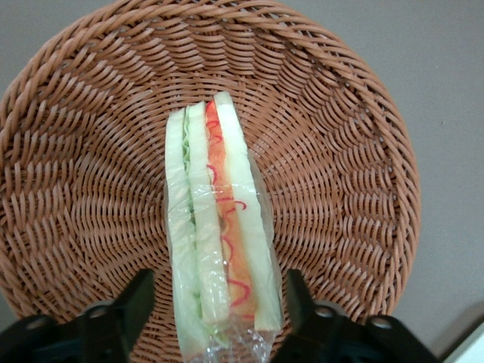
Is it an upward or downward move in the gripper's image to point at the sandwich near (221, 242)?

Up, in the image.

